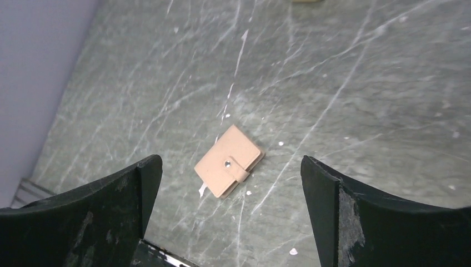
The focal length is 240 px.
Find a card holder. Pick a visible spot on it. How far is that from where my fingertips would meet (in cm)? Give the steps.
Where the fingertips would meet: at (230, 162), depth ≈ 14.9 cm
Card holder: at (223, 169), depth ≈ 39.7 cm
Forward = object depth − fingertip depth = 39.7 − 14.9 = 24.8 cm
Right of the fingertips ≈ -2.2 cm
Down from the fingertips ≈ 4.2 cm
Straight-line distance = √(forward² + right² + down²) = √(24.8² + (-2.2)² + 4.2²) = 25.2 cm
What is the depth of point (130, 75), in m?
0.568
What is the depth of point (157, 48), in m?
0.557
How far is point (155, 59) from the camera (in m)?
0.549
